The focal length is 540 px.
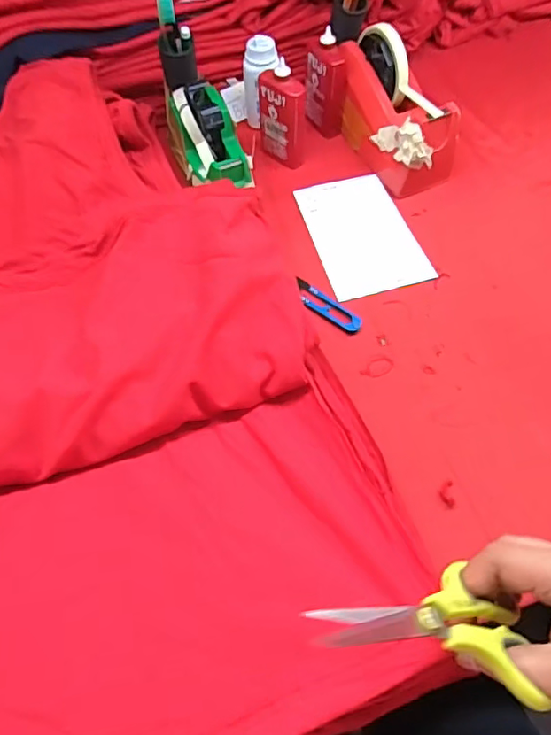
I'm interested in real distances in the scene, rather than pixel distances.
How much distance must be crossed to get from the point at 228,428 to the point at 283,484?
75mm

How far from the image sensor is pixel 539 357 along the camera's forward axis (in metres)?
0.53

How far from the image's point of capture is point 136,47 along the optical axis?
0.63 metres

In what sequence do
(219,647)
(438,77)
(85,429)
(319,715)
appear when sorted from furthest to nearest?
(438,77), (85,429), (219,647), (319,715)

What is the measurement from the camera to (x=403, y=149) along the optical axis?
0.58 meters

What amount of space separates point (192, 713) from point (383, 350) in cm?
34.2

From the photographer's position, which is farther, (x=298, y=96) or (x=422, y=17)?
(x=422, y=17)

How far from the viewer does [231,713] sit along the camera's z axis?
1.069 feet

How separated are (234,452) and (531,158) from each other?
0.53m

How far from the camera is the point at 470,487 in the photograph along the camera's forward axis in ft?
1.52

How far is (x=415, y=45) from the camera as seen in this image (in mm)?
735

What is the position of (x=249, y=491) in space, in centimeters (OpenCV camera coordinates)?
(-2.0, 9.5, 41.2)

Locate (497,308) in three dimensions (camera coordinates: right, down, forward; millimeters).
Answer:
(226, -60, 549)

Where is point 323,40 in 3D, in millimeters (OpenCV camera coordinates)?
(53, -363, 596)

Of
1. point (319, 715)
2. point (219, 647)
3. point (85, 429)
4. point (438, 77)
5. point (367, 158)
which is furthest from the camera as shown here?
point (438, 77)

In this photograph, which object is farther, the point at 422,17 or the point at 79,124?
the point at 422,17

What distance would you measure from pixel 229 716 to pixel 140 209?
1.384ft

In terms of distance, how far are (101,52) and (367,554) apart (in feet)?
2.01

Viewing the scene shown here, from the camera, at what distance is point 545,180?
64.2cm

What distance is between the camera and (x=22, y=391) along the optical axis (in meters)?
0.42

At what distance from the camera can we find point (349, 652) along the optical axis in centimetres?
33.3

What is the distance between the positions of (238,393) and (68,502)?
159 mm

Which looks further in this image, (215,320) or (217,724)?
(215,320)
